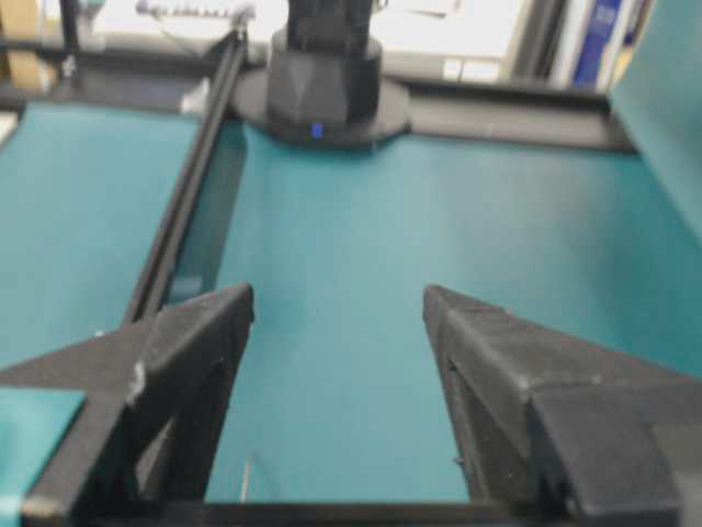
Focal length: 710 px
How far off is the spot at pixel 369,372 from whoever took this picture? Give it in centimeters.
about 50.0 centimeters
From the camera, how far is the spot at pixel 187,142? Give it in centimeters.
about 74.0 centimeters
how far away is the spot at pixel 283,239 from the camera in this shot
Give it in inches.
about 24.3 inches
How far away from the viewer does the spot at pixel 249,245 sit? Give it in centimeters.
about 60.6 centimeters
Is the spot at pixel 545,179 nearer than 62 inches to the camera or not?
yes
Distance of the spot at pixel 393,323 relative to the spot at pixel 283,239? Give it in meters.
about 0.134 meters
